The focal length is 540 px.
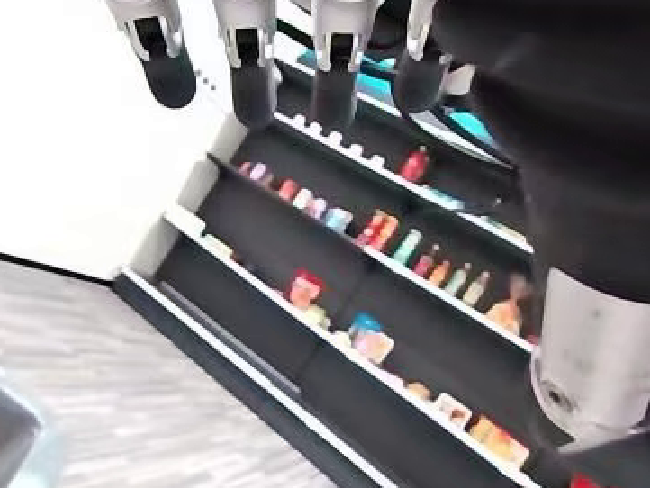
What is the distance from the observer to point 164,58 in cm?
16.1

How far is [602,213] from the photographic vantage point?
7.8cm

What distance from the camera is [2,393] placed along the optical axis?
20.9cm

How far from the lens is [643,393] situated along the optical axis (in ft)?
0.360

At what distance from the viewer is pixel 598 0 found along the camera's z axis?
5.4 cm

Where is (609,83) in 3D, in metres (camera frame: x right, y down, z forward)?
(0.030, -0.017, 0.058)

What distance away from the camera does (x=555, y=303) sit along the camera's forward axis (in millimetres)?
103

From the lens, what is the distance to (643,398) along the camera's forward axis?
4.39 inches

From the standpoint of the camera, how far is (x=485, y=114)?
0.081 m

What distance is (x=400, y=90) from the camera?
0.227 meters
